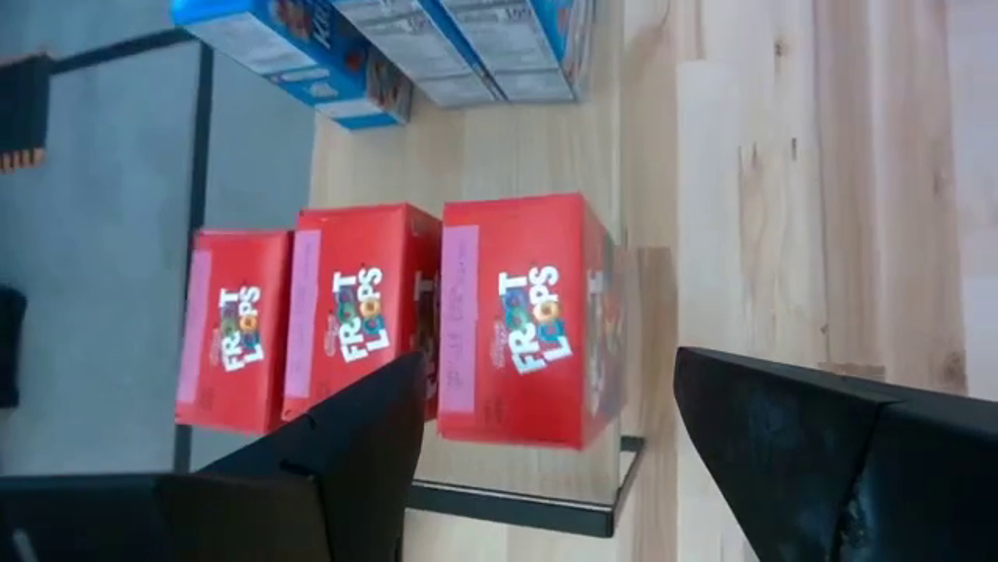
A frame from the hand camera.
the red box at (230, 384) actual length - 6.9 centimetres
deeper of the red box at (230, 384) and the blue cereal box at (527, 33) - the blue cereal box
